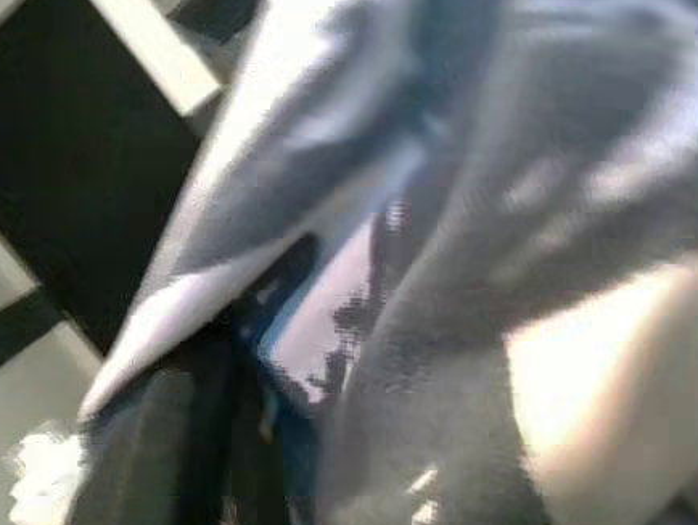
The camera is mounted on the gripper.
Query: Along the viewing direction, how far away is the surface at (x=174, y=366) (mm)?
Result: It's 77 mm away.
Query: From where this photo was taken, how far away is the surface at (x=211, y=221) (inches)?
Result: Close to 3.2 in.
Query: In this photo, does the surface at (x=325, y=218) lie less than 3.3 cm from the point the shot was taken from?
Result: No.
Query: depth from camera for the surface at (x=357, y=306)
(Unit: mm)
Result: It's about 76 mm away.
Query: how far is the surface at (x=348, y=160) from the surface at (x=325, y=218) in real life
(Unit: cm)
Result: The distance is about 0.8 cm.
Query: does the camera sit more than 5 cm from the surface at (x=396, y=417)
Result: Yes.
